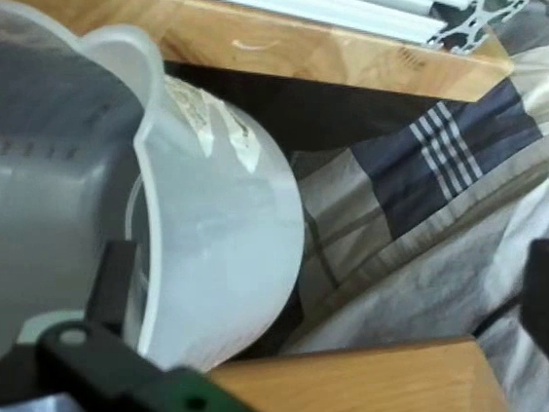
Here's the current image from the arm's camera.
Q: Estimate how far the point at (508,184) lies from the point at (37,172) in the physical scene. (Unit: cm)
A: about 50.9cm
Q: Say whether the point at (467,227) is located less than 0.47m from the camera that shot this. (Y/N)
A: N
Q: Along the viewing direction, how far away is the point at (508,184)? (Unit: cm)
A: about 65.7cm
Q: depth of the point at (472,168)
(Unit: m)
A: about 0.677m
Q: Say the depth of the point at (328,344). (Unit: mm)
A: about 726mm
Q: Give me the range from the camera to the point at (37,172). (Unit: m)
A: about 0.236m
